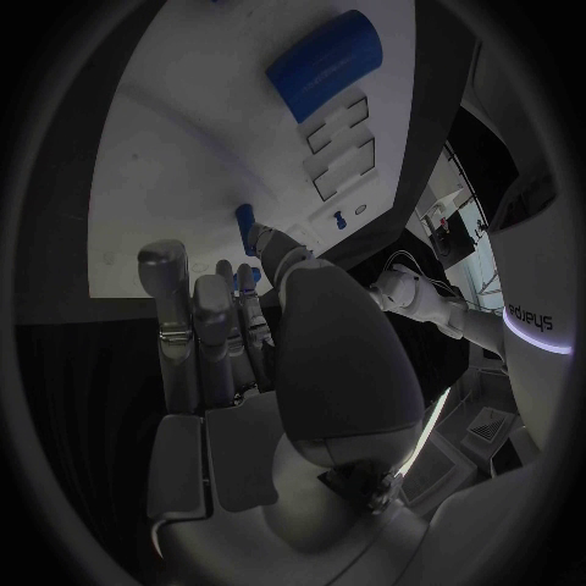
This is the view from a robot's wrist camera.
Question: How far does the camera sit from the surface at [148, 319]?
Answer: 26.0 centimeters

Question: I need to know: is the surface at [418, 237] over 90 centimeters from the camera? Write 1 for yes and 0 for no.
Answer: 1

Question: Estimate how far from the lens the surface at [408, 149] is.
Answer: 16.1 centimeters

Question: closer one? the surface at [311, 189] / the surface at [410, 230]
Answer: the surface at [311, 189]

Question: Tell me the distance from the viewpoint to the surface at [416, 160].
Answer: 18.5 centimeters

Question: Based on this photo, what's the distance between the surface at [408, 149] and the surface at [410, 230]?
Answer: 144.8 centimeters

